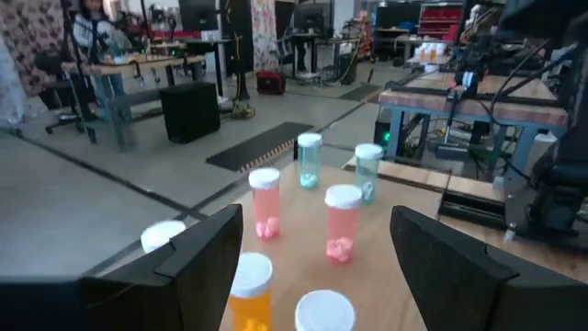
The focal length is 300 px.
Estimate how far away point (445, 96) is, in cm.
146.6
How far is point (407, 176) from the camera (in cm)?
67.1
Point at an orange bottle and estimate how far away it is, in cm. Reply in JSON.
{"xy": [249, 290], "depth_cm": 14.7}
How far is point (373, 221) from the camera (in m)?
0.29
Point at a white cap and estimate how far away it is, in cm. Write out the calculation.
Position in the image: (323, 311)
Edges: (295, 310), (355, 310)
Apparent size = 355 - 295 = 60 px
True size ≈ 2.7 cm
Depth = focal length * true size / apparent size = 300 * 2.7 / 60 = 13.5 cm
